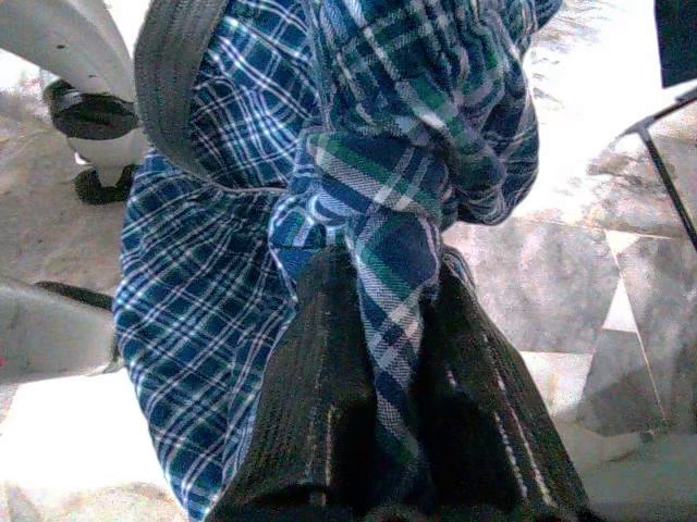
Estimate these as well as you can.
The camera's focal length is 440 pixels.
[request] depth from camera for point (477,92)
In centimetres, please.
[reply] 7.3 centimeters
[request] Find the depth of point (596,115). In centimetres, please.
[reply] 111.8 centimeters
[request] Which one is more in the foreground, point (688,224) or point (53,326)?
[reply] point (53,326)
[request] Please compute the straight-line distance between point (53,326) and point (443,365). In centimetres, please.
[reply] 37.6 centimeters
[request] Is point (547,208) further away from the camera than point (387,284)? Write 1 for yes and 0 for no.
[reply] 1
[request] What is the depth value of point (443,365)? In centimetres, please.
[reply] 6.0 centimeters
